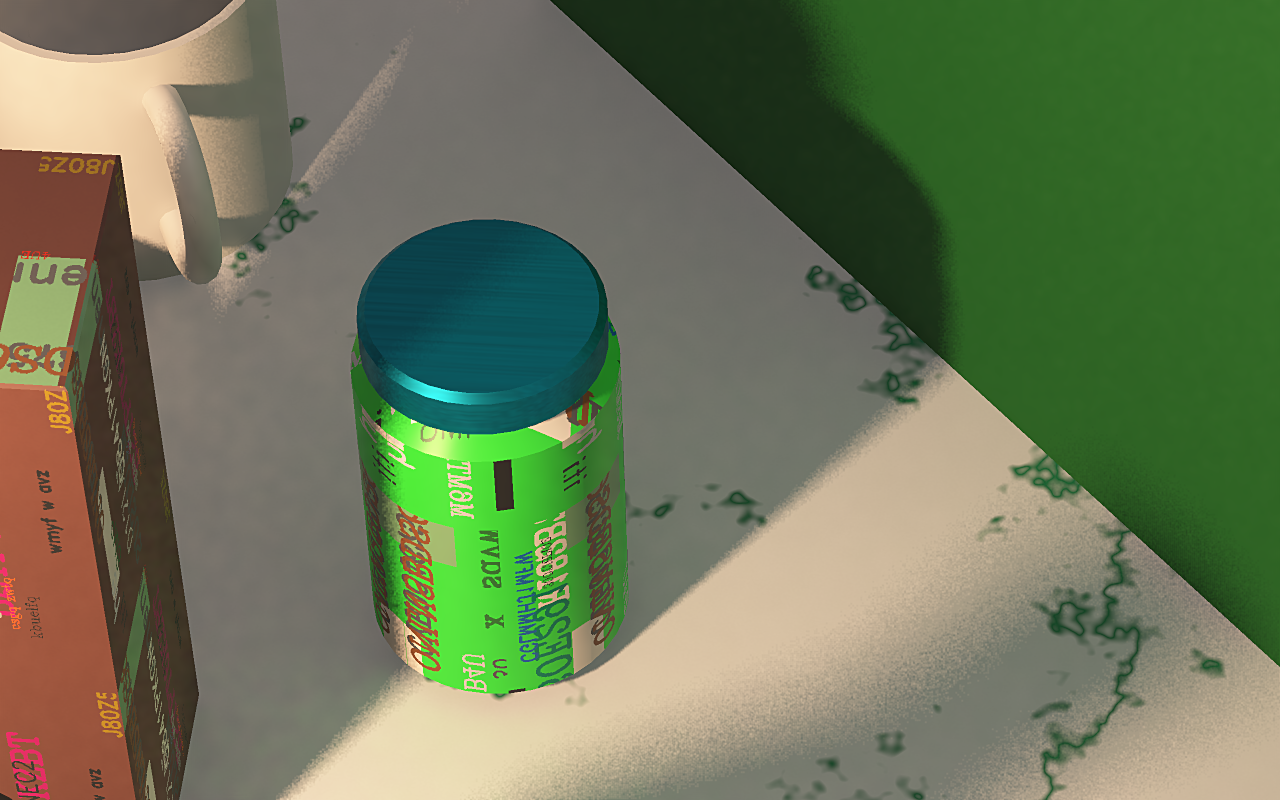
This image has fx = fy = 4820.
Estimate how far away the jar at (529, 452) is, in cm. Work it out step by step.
Actual span ≈ 6.6 cm
Edge pixels: (360, 469), (622, 443)
Span in the image = √((622 - 360)² + (469 - 443)²) = 263 px
Depth = focal length · actual span / span in the image = 4820 · 6.6 / 263 = 121.0 cm
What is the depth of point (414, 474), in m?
1.183
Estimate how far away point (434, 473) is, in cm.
117.8
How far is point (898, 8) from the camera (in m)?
1.246
